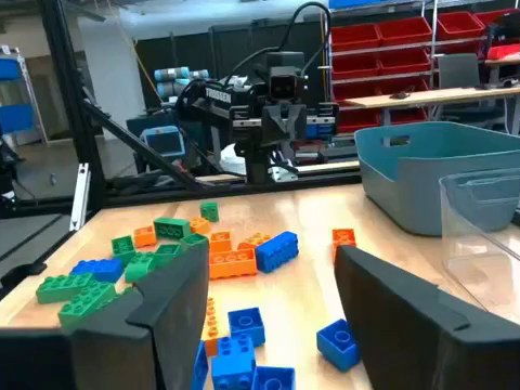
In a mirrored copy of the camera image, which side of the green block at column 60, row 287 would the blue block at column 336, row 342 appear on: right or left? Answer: left
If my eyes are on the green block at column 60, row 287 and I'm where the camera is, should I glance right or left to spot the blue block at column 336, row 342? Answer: right
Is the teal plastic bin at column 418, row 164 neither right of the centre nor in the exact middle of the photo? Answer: no
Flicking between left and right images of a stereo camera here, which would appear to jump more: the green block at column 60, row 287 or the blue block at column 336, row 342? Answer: the blue block
